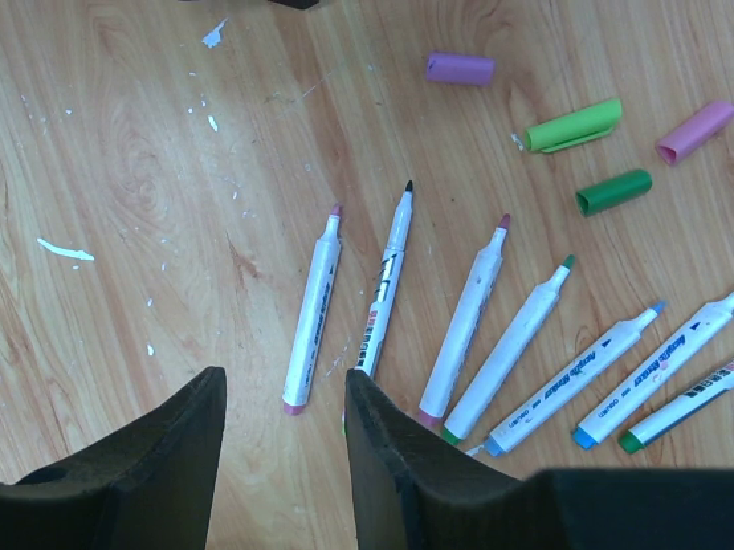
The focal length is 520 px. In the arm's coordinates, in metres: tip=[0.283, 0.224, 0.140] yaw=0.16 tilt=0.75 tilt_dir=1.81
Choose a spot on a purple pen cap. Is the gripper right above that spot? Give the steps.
Purple pen cap: pixel (447, 66)
Spot straight below the gripper: (311, 325)
Error right in the image ~ 0.064 m
Error up in the image ~ 0.123 m
Image right, in the arm's axes = (cos(yaw), sin(yaw)) = (cos(0.16), sin(0.16)) = (0.987, 0.159)
Image up, in the arm's axes = (-sin(yaw), cos(yaw)) = (-0.159, 0.987)
Move = error right * image right + error up * image up = 0.064 * (0.987, 0.159) + 0.123 * (-0.159, 0.987) = (0.044, 0.132) m
Target = tip + move = (0.283, 0.224) + (0.044, 0.132) = (0.327, 0.356) m
Length of the move = sqrt(0.044**2 + 0.132**2) = 0.139 m
Lined up (within 0.02 m)? 0.139 >= 0.02, so no
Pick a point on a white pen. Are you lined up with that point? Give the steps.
White pen: pixel (467, 411)
Spot straight below the gripper: (311, 325)
Error right in the image ~ 0.080 m
Error up in the image ~ -0.043 m
Image right, in the arm's axes = (cos(yaw), sin(yaw)) = (cos(0.16), sin(0.16)) = (0.987, 0.159)
Image up, in the arm's axes = (-sin(yaw), cos(yaw)) = (-0.159, 0.987)
Move = error right * image right + error up * image up = 0.080 * (0.987, 0.159) + (-0.043) * (-0.159, 0.987) = (0.086, -0.030) m
Target = tip + move = (0.283, 0.224) + (0.086, -0.030) = (0.369, 0.194) m
Length of the move = sqrt(0.086**2 + (-0.030)**2) = 0.091 m
Lined up (within 0.02 m)? 0.091 >= 0.02, so no
